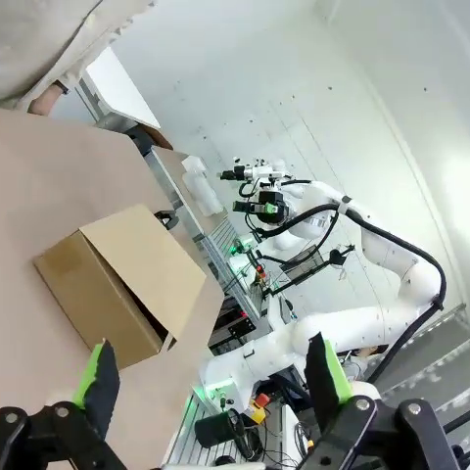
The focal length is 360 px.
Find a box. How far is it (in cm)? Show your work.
Position in the image: (120, 276)
Opposite edges: (87, 225), (165, 337)
Apparent span = sqrt((165 - 87)^2 + (337 - 225)^2) = 136 px
Real span ≈ 17.1 cm
Distance = focal length * real span / apparent span = 360 * 17.1 / 136 = 45.3 cm
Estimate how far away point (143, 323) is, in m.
0.42
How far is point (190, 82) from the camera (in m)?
3.18
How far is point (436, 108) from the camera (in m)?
2.05
